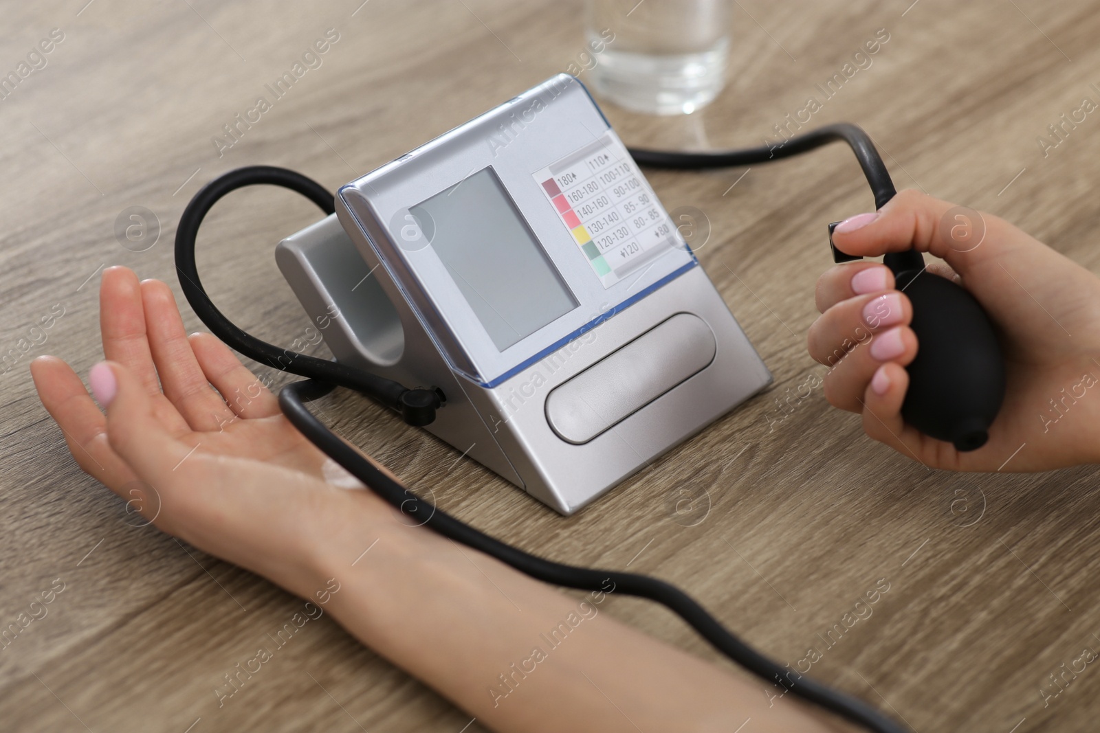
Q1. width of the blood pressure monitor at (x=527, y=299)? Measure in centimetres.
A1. 12.4 cm.

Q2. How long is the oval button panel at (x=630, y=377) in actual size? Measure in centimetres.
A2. 6.7 cm.

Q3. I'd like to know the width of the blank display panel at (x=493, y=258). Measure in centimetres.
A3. 4.0 cm.

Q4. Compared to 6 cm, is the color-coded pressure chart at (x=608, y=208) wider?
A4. No.

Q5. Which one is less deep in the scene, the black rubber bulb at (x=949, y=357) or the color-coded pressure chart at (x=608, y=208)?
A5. The black rubber bulb.

